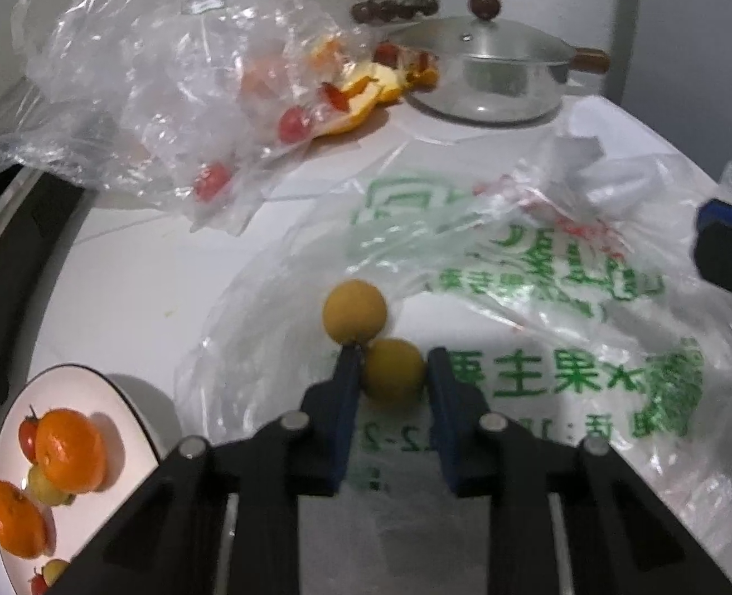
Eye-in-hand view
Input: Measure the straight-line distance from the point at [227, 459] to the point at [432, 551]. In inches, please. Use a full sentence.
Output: A straight line from the point at [227, 459] to the point at [432, 551] would be 3.1 in long.
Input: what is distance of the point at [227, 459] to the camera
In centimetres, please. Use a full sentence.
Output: The point at [227, 459] appears at a camera distance of 7.2 cm.
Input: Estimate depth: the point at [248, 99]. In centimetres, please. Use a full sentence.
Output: The range from the camera to the point at [248, 99] is 19.3 cm.
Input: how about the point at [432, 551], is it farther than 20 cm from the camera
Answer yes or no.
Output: No.
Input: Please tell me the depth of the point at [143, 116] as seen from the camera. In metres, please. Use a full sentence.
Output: The z-distance from the camera to the point at [143, 116] is 0.172 m.
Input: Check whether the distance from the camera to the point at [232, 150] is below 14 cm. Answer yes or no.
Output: No.
